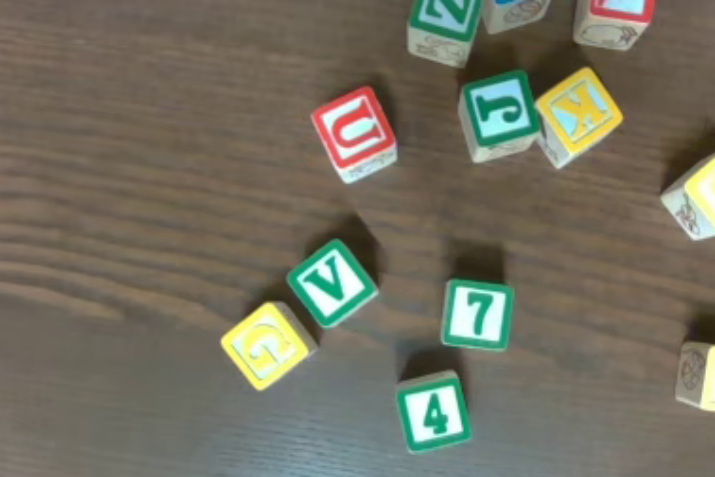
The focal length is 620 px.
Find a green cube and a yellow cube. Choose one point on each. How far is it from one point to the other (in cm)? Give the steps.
Green cube: at (331, 284), depth ≈ 27.9 cm
Yellow cube: at (269, 343), depth ≈ 28.0 cm
Difference across the image ≈ 3.9 cm
Depth difference = 28.0 - 27.9 = 0.1 cm
Total distance = sqrt(difference across the image^2 + depth difference^2) = sqrt(3.9^2 + 0.1^2) = 3.9 cm
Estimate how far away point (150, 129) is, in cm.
30.6
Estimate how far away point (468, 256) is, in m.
0.31
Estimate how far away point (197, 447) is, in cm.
31.1
